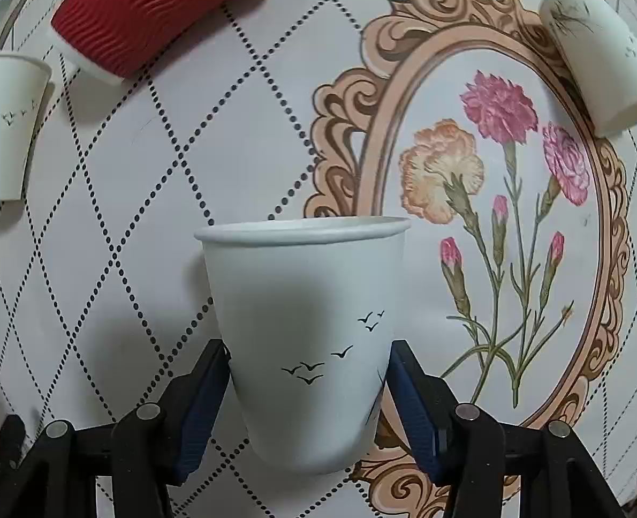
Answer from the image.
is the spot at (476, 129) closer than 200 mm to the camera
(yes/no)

yes

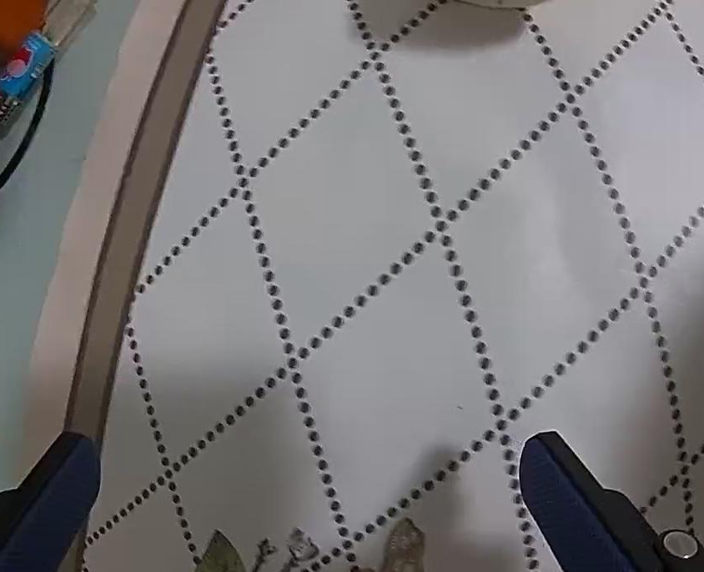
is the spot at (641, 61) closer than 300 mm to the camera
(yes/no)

yes

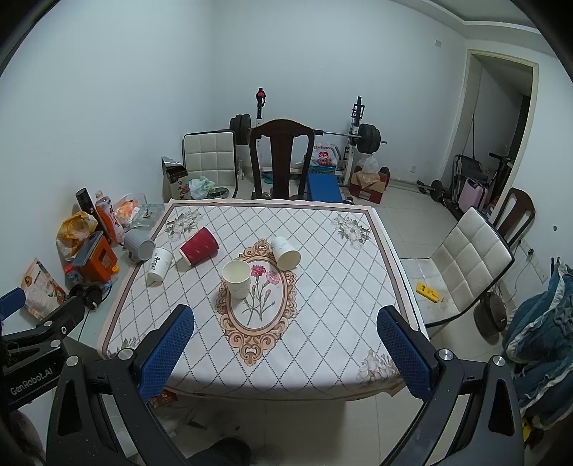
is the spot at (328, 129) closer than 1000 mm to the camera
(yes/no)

no

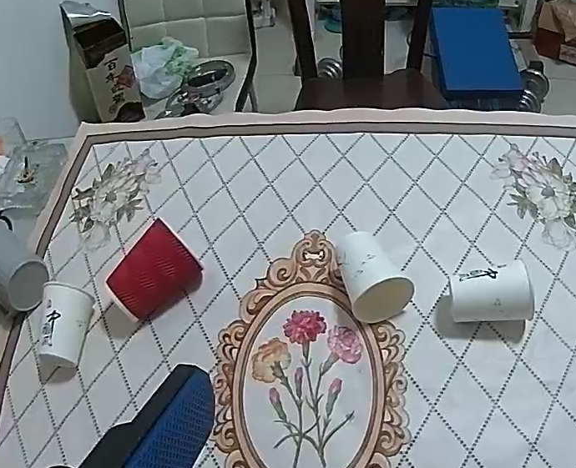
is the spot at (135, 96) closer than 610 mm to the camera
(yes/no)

no

